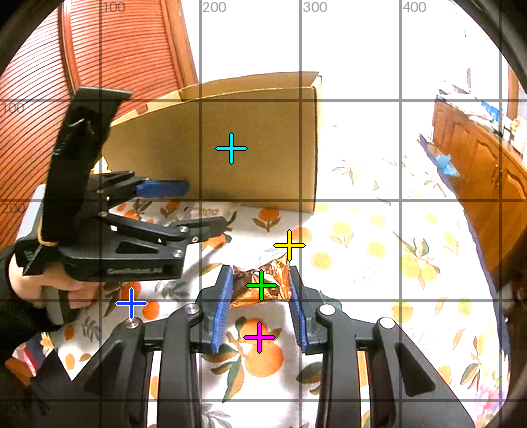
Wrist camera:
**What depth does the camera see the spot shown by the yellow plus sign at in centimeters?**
roughly 17.8 cm

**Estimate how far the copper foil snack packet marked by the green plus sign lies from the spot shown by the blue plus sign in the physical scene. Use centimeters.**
roughly 13.1 cm

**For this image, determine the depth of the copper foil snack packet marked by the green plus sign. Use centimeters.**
roughly 11.6 cm

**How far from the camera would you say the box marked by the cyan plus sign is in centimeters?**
roughly 17.1 cm

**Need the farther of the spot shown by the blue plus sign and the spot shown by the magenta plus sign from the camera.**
the spot shown by the blue plus sign

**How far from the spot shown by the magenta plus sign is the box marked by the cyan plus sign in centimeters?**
roughly 15.4 cm

